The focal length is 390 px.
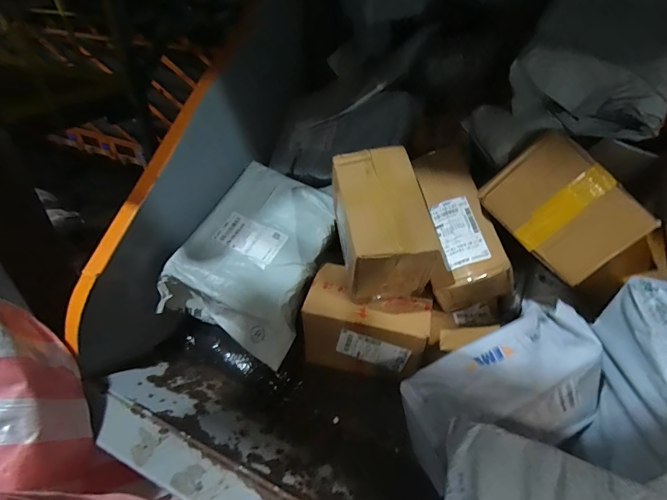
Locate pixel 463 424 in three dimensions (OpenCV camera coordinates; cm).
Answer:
(14.7, 19.8, 43.9)

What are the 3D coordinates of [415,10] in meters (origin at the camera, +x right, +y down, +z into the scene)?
(0.178, -0.518, 0.837)

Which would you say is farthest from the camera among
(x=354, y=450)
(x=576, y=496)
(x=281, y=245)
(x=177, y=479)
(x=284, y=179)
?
(x=284, y=179)

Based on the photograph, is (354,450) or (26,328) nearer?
(26,328)

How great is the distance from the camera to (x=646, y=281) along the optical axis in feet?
1.95

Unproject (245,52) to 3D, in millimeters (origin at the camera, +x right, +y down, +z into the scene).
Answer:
(-256, -575, 1128)

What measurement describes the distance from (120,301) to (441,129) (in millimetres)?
678

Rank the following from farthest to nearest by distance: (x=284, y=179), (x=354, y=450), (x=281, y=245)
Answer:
(x=284, y=179) → (x=281, y=245) → (x=354, y=450)

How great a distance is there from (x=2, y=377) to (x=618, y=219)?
0.86m

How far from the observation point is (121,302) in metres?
0.69

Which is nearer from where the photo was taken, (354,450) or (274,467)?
(274,467)

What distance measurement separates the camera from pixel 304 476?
540 mm

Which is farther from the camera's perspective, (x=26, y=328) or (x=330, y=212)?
(x=330, y=212)

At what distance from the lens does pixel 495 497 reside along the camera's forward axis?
36.6 centimetres

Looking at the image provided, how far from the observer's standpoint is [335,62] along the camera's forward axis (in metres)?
0.88

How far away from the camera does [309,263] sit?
28.58 inches

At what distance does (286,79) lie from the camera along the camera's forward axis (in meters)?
1.34

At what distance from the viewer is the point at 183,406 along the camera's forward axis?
62.8 cm

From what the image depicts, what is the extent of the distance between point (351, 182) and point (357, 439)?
1.445 feet

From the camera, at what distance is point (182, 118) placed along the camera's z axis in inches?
25.55

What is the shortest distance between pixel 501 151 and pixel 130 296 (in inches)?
28.13

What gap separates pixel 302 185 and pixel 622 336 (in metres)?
0.61

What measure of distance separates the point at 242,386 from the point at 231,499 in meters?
0.22
